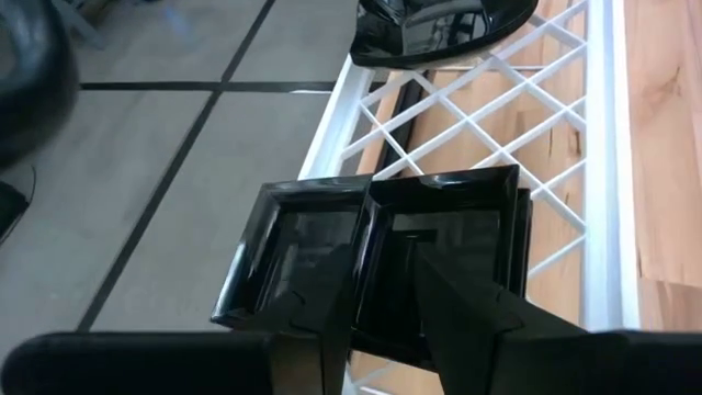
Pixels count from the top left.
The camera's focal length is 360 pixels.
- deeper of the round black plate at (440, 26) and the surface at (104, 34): The surface at (104, 34)
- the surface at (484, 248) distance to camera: 11.0 cm
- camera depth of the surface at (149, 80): 213.8 cm
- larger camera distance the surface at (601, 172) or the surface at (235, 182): The surface at (235, 182)
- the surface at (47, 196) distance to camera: 184.6 cm
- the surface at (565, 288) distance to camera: 25.7 cm
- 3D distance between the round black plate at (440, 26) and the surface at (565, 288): 20.3 cm
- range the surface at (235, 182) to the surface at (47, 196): 114.5 cm
